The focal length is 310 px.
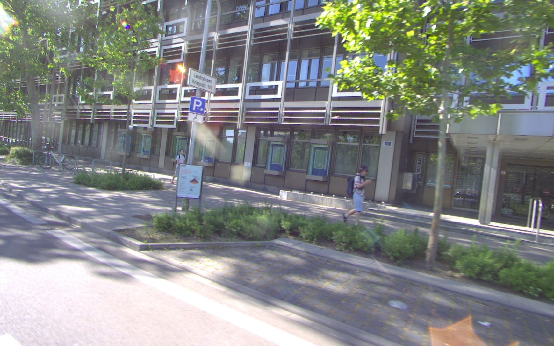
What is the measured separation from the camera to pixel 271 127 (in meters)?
17.1

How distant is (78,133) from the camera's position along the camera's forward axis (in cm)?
2851

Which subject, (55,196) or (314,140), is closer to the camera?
(55,196)

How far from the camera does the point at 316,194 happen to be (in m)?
15.0

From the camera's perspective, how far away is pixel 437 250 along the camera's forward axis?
5.85 metres

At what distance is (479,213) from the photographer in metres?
14.1

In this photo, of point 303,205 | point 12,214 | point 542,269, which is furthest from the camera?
point 303,205

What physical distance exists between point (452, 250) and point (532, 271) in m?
1.21

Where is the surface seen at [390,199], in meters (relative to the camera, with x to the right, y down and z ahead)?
(4.87, 1.08, 13.50)

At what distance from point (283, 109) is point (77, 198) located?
9.61 m

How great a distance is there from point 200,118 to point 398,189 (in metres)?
9.27

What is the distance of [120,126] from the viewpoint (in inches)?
1053

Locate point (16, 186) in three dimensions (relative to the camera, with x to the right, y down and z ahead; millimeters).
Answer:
(-8281, 415, 9994)

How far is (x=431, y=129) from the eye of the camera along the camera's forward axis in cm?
1422

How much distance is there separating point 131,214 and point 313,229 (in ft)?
14.5

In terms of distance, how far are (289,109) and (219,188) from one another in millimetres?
5292

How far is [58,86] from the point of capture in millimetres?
33605

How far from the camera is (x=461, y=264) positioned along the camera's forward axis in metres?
5.38

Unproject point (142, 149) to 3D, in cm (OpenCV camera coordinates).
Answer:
(-980, -165, 2287)

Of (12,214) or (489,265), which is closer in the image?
(489,265)

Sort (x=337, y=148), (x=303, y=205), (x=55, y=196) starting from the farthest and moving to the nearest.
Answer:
(x=337, y=148) > (x=303, y=205) > (x=55, y=196)

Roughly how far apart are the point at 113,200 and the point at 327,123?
9052 mm

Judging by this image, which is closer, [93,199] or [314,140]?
[93,199]
